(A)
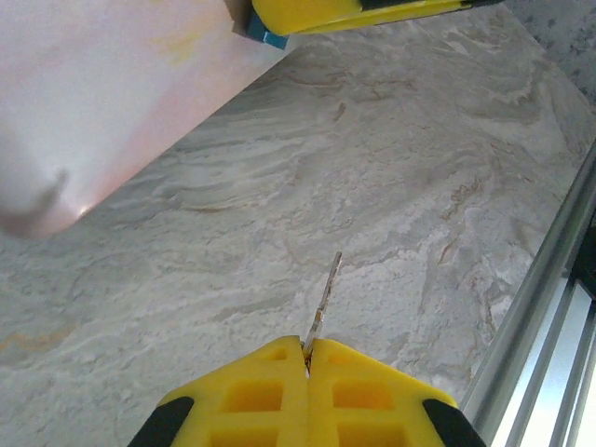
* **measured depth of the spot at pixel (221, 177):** 20.9 centimetres.
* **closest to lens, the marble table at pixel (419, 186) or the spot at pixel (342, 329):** The spot at pixel (342, 329).
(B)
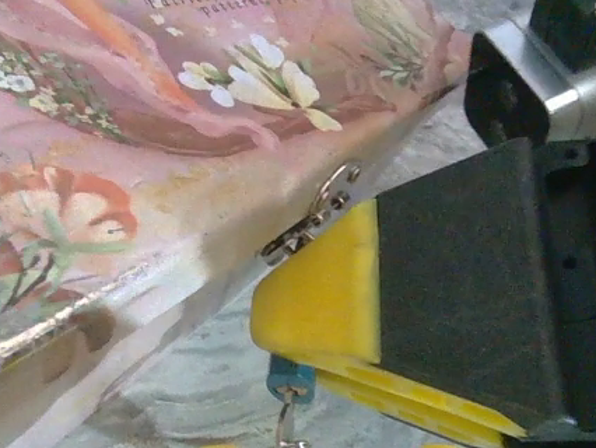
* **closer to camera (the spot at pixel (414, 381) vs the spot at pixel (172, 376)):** The spot at pixel (414, 381).
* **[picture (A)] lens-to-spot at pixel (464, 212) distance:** 29.6 centimetres.
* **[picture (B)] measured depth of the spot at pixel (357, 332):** 9.8 centimetres.
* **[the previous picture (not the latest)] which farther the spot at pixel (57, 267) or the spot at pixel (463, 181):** The spot at pixel (463, 181).
